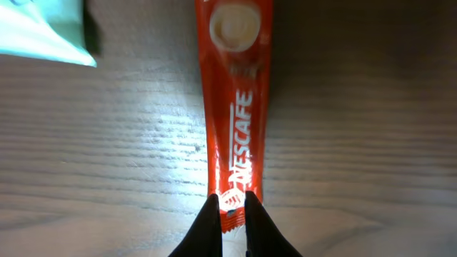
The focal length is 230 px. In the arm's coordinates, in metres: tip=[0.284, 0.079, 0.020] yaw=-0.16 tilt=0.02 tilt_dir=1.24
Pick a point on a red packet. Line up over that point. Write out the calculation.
Red packet: at (233, 21)
Going straight down, the gripper lands at: (226, 183)
Error right in the picture ≈ 0.003 m
Error up in the picture ≈ 0.071 m
Picture right, in the arm's axes = (cos(yaw), sin(yaw)) = (cos(-0.16), sin(-0.16)) = (0.987, -0.159)
Picture up, in the arm's axes = (-sin(yaw), cos(yaw)) = (0.159, 0.987)
Move = error right * picture right + error up * picture up = 0.003 * (0.987, -0.159) + 0.071 * (0.159, 0.987) = (0.014, 0.070) m
New position = tip + move = (0.284, 0.079) + (0.014, 0.070) = (0.298, 0.149) m
Length of the move = sqrt(0.014^2 + 0.070^2) = 0.071 m
Lined up before the move (within 0.02 m)? 0.071 >= 0.02, so no
